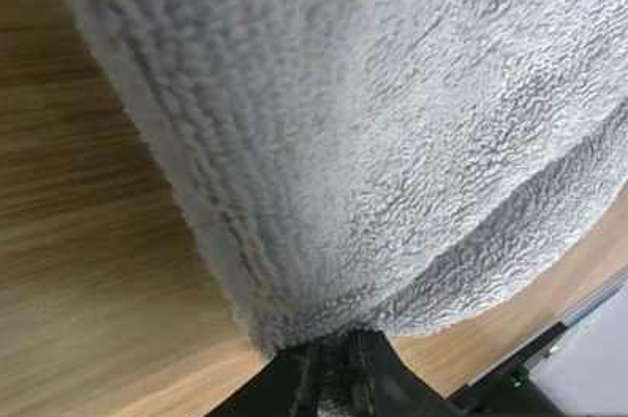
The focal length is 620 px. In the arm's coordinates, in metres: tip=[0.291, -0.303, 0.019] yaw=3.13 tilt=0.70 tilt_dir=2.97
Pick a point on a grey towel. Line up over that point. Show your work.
Grey towel: at (389, 68)
Spot straight below the gripper: (313, 289)
Gap right in the picture ≈ 0.007 m
Gap up in the picture ≈ 0.073 m
Picture right, in the arm's axes = (cos(yaw), sin(yaw)) = (cos(3.13), sin(3.13)) = (-1.000, 0.012)
Picture up, in the arm's axes = (-sin(yaw), cos(yaw)) = (-0.012, -1.000)
Move = gap right * picture right + gap up * picture up = 0.007 * (-1.000, 0.012) + 0.073 * (-0.012, -1.000) = (-0.008, -0.073) m
Goal = tip + move = (0.291, -0.303) + (-0.008, -0.073) = (0.283, -0.376) m
Distance to move = sqrt((-0.008)^2 + (-0.073)^2) = 0.073 m
Lined up to begin with (within 0.02 m)? 0.073 >= 0.02, so no
